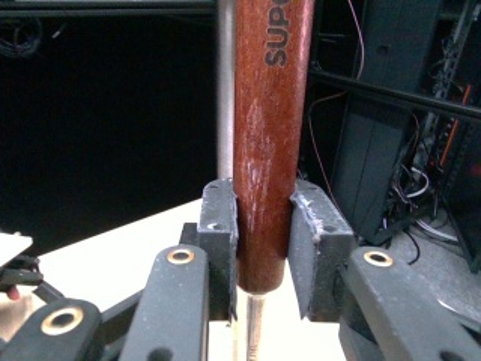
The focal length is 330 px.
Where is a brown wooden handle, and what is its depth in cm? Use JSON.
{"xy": [274, 24], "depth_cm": 7.4}
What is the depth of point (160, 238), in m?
0.566
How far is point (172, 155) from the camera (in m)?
1.282
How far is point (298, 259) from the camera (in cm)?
8.6
